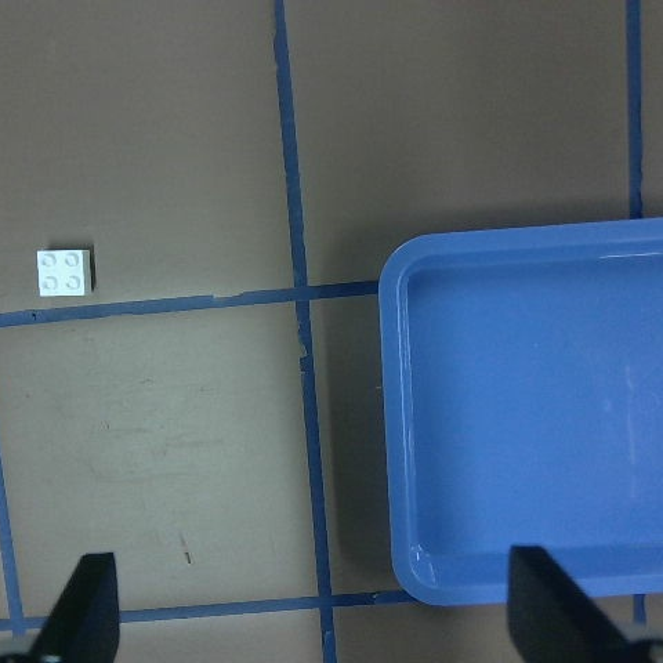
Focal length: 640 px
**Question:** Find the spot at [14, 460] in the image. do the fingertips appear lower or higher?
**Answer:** The fingertips are lower in the image.

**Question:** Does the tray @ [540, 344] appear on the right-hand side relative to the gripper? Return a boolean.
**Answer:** true

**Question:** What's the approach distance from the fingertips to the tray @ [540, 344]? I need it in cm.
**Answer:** About 30.7 cm along the axis.

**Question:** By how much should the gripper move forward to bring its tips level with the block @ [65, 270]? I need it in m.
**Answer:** About 0.296 m, forward only.

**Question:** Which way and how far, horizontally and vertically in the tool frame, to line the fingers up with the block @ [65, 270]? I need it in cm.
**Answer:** You'd move 14.9 cm to the left and 6.9 cm up.

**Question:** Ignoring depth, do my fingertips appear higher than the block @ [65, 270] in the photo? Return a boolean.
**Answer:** False.

